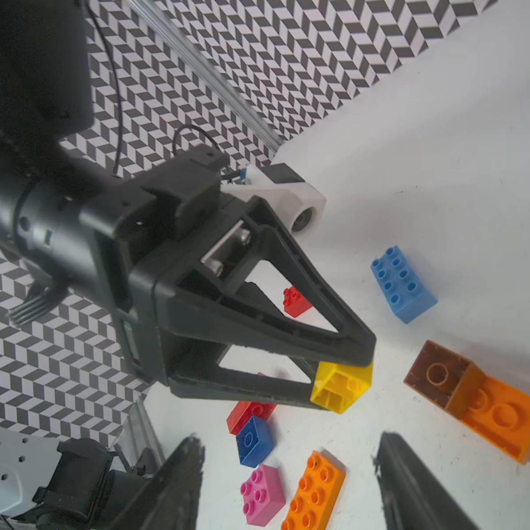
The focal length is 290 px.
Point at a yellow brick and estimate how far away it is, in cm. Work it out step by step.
Position in the image: (341, 388)
Edge pixels: (314, 382), (368, 388)
Size in the image = √((368 - 314)² + (388 - 382)²) = 54 px
Physical size ≈ 2.2 cm
Depth = focal length × physical size / size in the image = 290 × 2.2 / 54 = 11.8 cm
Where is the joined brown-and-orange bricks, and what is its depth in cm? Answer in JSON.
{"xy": [488, 408], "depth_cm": 16.7}
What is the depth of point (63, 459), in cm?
33.3
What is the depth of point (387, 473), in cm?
8.1
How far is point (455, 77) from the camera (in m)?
0.341
